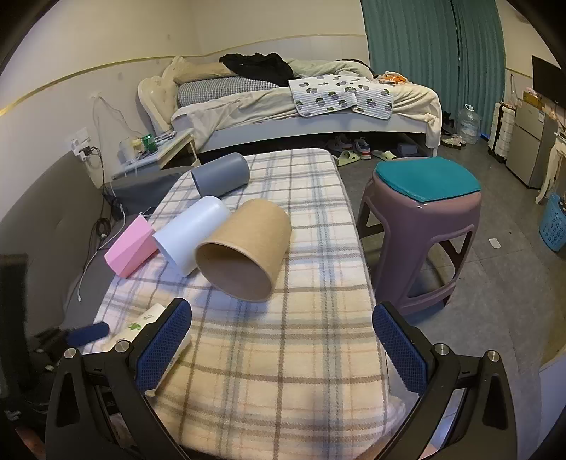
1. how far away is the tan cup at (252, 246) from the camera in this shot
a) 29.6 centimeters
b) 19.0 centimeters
b
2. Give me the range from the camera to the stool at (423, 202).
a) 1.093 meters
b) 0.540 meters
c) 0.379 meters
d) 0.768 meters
c
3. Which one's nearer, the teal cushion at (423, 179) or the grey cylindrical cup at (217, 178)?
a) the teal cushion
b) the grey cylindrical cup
b
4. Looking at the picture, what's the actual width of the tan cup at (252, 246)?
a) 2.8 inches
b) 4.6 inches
a
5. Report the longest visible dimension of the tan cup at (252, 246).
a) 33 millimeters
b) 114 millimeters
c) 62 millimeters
b
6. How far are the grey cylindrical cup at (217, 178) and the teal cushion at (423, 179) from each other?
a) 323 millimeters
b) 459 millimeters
b
